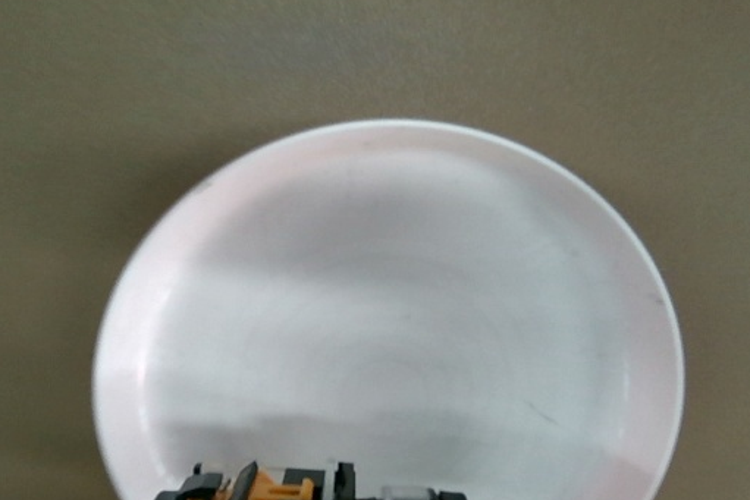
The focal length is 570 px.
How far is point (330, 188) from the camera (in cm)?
17.3
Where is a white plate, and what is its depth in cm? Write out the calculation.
Location: (410, 301)
Edges: (115, 291), (681, 387)
Size in pixels = sqrt((681 - 115)**2 + (387 - 291)**2) = 574 px
True size ~ 17.4 cm
Distance = focal length * true size / size in pixels = 570 * 17.4 / 574 = 17.3 cm
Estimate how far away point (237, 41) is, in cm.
16.4
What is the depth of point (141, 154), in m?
0.175
